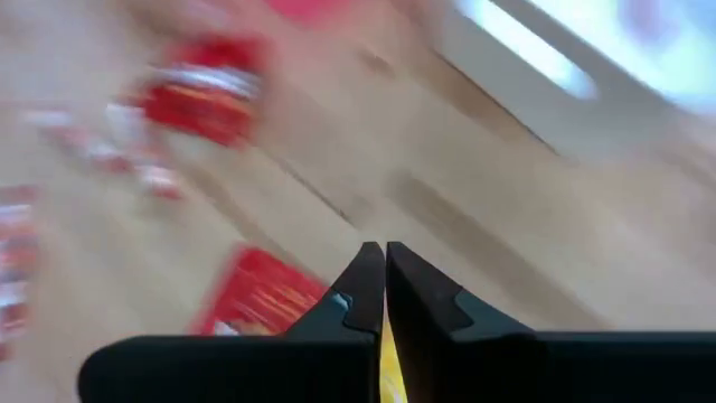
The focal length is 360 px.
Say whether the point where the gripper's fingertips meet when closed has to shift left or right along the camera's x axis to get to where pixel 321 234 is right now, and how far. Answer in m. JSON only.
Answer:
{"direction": "left", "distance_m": 0.030}

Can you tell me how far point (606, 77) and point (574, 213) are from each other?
7.5 cm

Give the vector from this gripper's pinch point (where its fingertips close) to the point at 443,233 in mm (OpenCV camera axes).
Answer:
(36, 0, 84)

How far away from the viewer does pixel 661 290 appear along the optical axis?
172 mm

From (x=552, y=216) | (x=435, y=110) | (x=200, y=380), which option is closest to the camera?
(x=200, y=380)

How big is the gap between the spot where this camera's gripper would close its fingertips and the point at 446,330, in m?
0.05

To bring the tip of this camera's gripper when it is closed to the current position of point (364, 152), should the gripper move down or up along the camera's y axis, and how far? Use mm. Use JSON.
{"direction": "up", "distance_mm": 45}

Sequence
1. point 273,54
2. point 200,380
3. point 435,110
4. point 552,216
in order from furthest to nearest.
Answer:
1. point 273,54
2. point 435,110
3. point 552,216
4. point 200,380

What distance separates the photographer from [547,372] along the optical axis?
1.42 inches

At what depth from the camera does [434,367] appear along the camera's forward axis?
2.65 inches

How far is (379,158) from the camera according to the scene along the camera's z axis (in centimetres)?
20.7

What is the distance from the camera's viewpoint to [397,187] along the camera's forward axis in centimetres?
20.2

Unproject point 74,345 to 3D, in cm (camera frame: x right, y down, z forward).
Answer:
(-16.7, 8.6, 21.3)

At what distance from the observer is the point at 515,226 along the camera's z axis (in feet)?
0.62

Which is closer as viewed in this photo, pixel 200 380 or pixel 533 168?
pixel 200 380

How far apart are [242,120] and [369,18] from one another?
0.10m

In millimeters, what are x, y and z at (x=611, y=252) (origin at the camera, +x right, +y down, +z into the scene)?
(126, 26, 178)

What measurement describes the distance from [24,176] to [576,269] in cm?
34.4

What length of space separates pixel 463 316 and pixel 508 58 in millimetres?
176

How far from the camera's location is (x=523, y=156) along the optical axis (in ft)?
0.64

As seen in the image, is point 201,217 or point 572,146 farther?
point 201,217

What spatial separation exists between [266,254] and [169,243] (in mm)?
63

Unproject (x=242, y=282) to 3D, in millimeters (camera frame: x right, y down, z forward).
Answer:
(-63, 46, 202)

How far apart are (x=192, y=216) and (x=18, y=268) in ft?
0.37

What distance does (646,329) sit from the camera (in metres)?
0.17

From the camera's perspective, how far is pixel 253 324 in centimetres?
19.4

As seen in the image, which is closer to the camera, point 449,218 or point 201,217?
point 449,218
